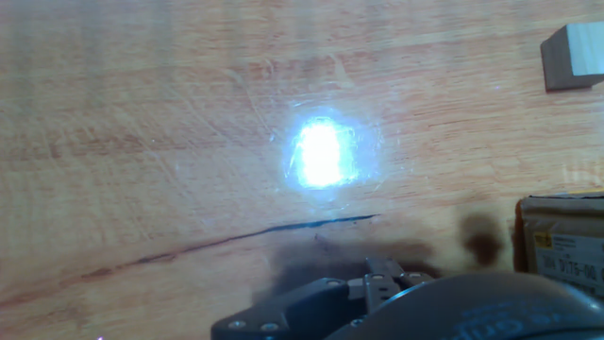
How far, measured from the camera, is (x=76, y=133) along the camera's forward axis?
0.877 feet

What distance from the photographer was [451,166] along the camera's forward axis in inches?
10.36

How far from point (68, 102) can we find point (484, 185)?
263 millimetres

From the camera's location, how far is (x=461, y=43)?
26.9 centimetres

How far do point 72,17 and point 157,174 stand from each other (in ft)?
0.377

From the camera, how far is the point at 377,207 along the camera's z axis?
26.2 cm

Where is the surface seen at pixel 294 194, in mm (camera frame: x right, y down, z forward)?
(-8, 14, 263)

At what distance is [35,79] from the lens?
0.885 ft

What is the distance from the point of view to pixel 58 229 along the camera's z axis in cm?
26.3

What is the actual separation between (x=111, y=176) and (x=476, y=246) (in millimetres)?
227

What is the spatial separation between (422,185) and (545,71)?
0.105 meters

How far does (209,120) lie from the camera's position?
0.876 feet

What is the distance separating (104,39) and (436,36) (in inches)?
8.25

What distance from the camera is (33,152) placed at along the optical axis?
266 mm

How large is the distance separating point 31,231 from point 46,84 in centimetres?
9.2

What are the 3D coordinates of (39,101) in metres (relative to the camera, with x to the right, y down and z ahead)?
(-0.169, -0.044, 0.269)

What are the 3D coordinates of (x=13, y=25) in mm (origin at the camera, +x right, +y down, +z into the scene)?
(-188, -93, 273)

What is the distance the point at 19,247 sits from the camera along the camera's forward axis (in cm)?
26.2
